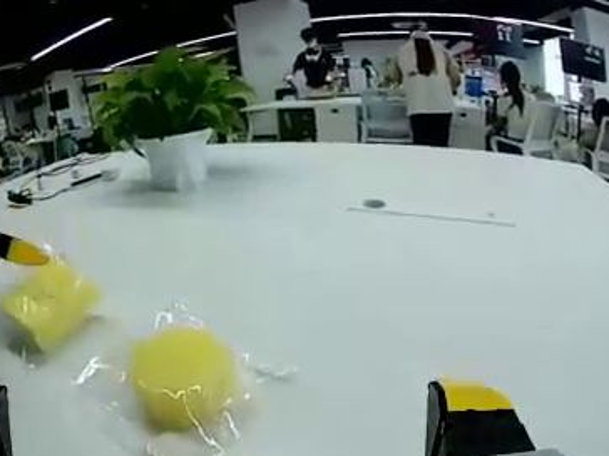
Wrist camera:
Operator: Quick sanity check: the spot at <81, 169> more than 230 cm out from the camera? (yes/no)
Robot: no
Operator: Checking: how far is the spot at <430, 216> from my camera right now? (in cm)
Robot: approx. 55.0 cm
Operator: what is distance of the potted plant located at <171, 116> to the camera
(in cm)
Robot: approx. 68.3 cm
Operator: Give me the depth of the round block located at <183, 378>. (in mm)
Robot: approx. 209 mm
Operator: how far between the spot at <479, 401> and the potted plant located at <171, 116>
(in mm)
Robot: approx. 740 mm
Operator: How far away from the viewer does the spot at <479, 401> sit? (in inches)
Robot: approx. 3.5 in
